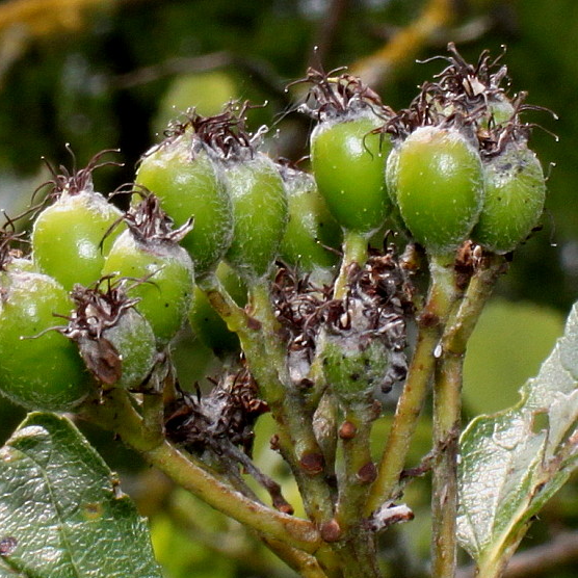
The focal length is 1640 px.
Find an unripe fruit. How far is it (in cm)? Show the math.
Location: (30, 343)
Edge pixels: (8, 276), (58, 410)
Apparent size = sqrt((58 - 8)**2 + (410 - 276)**2) = 143 px
Physical size ~ 1.1 cm
Depth = focal length * physical size / apparent size = 1640 * 1.1 / 143 = 12.6 cm
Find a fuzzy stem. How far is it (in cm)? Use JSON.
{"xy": [444, 518], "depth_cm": 12.7}
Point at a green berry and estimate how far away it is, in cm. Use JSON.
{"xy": [191, 194], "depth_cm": 12.5}
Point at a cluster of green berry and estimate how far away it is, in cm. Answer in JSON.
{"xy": [246, 230], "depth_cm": 12.9}
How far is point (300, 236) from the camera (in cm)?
13.8
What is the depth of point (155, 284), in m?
0.121
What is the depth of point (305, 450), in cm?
12.4
